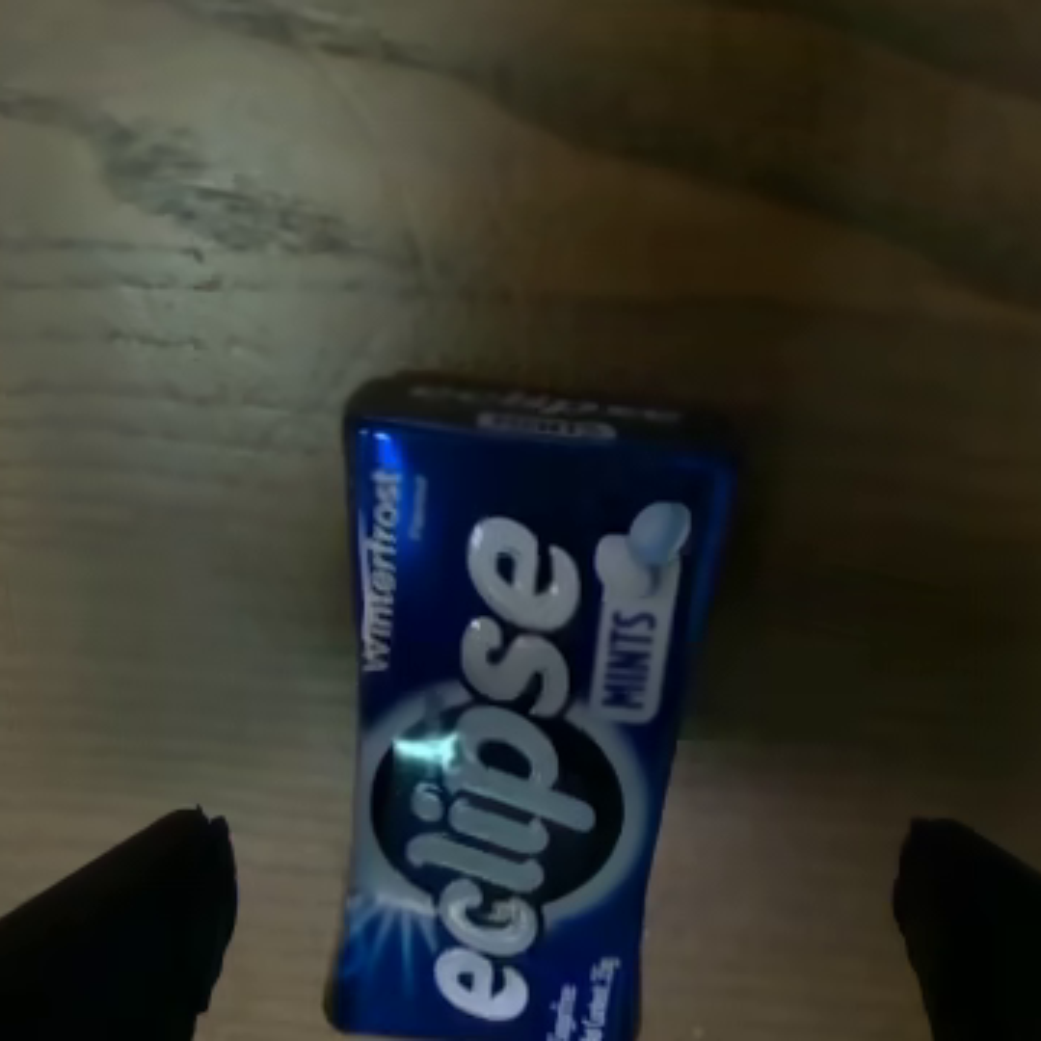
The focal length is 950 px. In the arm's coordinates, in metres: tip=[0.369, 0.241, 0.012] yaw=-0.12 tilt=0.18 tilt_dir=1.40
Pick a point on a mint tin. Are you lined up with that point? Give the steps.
Mint tin: at (521, 721)
Where the gripper would land: (579, 820)
Offset right in the image ≈ -0.006 m
Offset up in the image ≈ 0.011 m
Image right, in the arm's axes = (cos(yaw), sin(yaw)) = (cos(-0.12), sin(-0.12)) = (0.993, -0.120)
Image up, in the arm's axes = (-sin(yaw), cos(yaw)) = (0.120, 0.993)
Move = offset right × image right + offset up × image up = -0.006 × (0.993, -0.120) + 0.011 × (0.120, 0.993) = (-0.005, 0.012) m
Target = tip + move = (0.369, 0.241) + (-0.005, 0.012) = (0.364, 0.253) m
Distance to move = √((-0.005)² + 0.012²) = 0.013 m
Lined up (within 0.02 m)? 0.013 < 0.02, so yes
